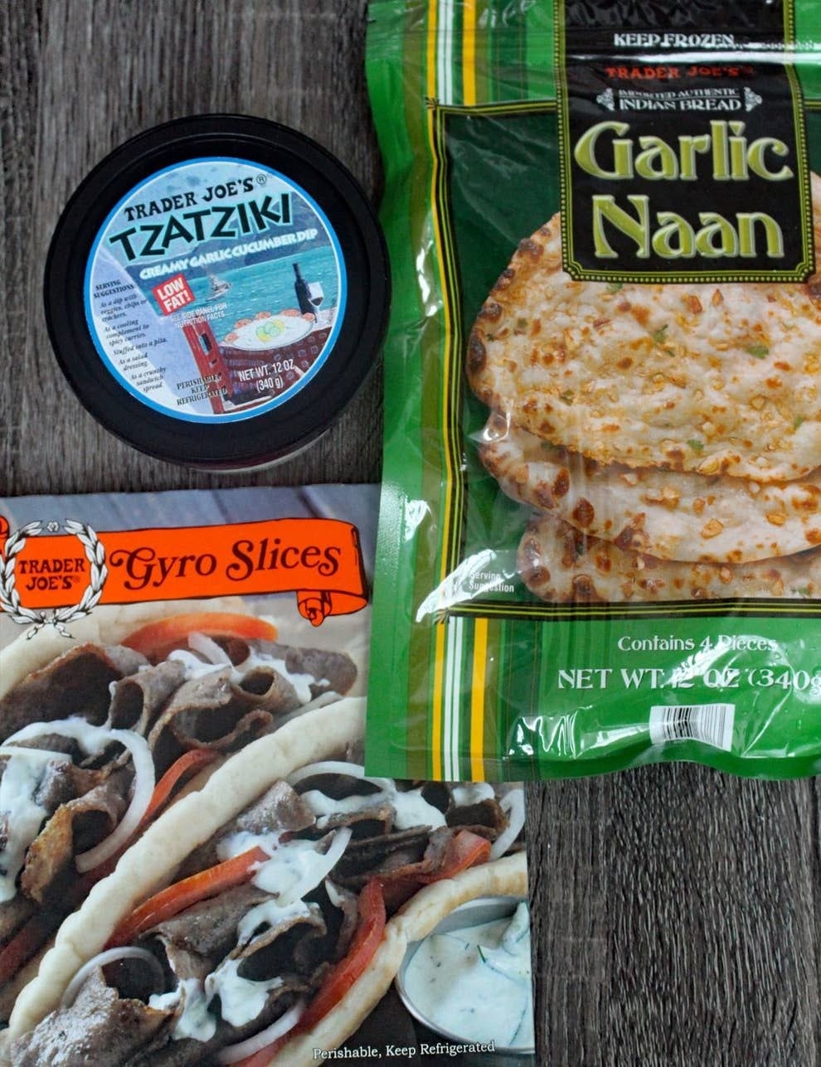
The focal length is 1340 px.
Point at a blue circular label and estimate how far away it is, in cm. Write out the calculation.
Pixel: (216, 289)
Endpoints: (149, 406), (282, 174)
Size in pixels = √((282 − 149)² + (406 − 174)²) = 267 px
Real size ≈ 9.0 cm
Depth = focal length × real size ÷ size in pixels = 1340 × 9.0 ÷ 267 = 45.2 cm
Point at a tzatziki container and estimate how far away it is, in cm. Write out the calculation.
Pixel: (218, 290)
Endpoints: (189, 463), (247, 118)
Size in pixels = √((247 − 189)² + (463 − 118)²) = 350 px
Real size ≈ 11.7 cm
Depth = focal length × real size ÷ size in pixels = 1340 × 11.7 ÷ 350 = 44.8 cm
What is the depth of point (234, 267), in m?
0.452
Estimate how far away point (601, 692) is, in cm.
44.6
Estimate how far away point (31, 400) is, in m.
0.476
